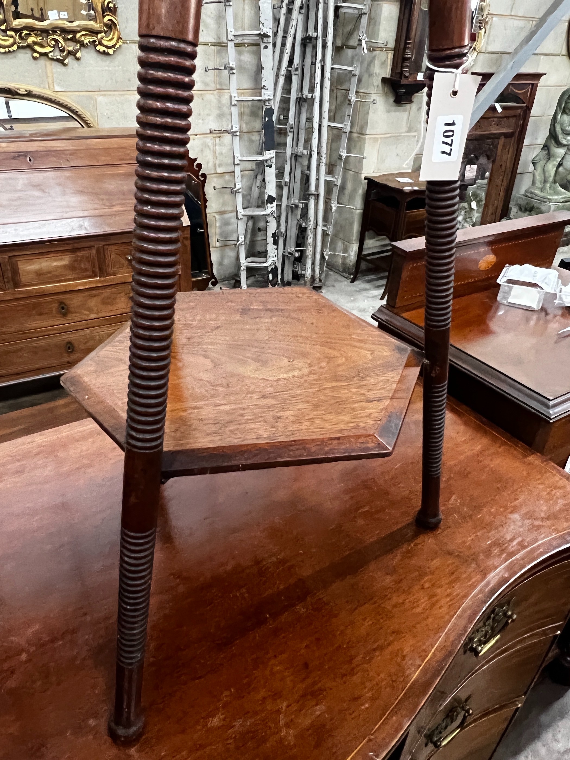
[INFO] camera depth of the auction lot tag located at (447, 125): 70.6 centimeters
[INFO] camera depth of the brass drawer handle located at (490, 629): 84.0 centimeters
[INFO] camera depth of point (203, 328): 85.0 centimeters
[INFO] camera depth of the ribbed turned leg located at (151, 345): 52.2 centimeters
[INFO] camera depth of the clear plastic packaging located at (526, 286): 137.0 centimeters
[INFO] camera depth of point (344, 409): 68.9 centimeters
